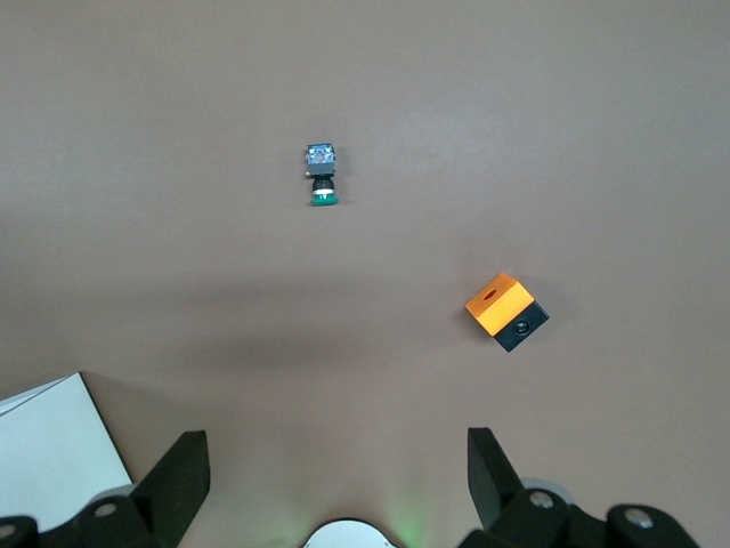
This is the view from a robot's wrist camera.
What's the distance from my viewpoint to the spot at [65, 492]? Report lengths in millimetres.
565 millimetres.

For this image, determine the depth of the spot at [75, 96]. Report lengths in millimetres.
600 millimetres.

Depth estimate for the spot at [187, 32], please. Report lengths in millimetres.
583 millimetres.

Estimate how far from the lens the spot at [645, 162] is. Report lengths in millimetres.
601 millimetres.

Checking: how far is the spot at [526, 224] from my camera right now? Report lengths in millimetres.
619 millimetres.

